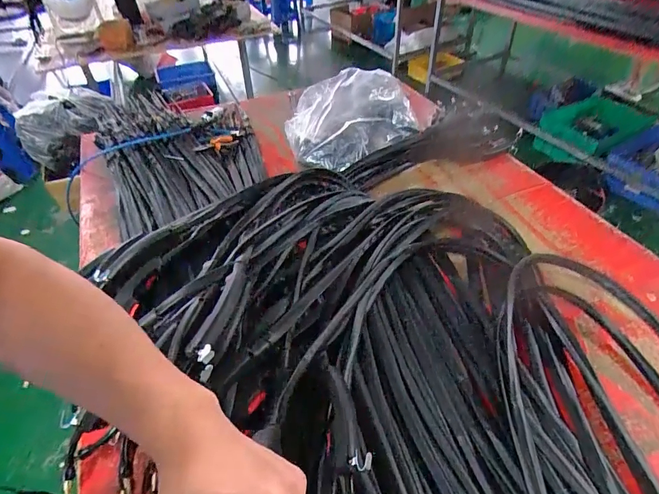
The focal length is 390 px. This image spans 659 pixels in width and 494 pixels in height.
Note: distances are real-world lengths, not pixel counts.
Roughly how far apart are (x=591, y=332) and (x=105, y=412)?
82.2 cm

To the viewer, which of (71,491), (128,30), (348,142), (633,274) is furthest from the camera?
(128,30)

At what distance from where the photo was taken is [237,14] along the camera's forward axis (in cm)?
243.3

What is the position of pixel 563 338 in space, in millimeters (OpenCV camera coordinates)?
(441, 172, 741)

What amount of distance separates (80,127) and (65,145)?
0.096 meters

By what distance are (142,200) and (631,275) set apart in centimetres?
121.7

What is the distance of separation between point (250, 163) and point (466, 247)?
68.7 centimetres

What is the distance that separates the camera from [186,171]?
112.5cm

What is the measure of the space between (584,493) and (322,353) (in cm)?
41.6

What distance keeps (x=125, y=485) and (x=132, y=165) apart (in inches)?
34.33

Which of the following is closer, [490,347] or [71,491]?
[71,491]

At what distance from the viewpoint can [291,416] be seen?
0.583 m

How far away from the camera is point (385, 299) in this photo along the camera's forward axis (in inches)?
31.00

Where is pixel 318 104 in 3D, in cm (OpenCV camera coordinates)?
(-3.2, -43.4, 120.0)

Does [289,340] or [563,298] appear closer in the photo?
[289,340]

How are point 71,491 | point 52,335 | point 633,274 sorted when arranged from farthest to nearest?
1. point 633,274
2. point 71,491
3. point 52,335

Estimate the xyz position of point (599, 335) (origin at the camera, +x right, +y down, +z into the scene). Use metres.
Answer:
(0.521, 0.171, 0.759)

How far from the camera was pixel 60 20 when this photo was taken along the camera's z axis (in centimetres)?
218.2

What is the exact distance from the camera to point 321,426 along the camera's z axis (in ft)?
1.904

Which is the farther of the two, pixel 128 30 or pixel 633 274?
pixel 128 30

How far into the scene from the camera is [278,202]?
3.012ft

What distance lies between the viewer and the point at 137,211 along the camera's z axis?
3.475 feet

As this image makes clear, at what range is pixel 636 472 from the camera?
1.928 ft
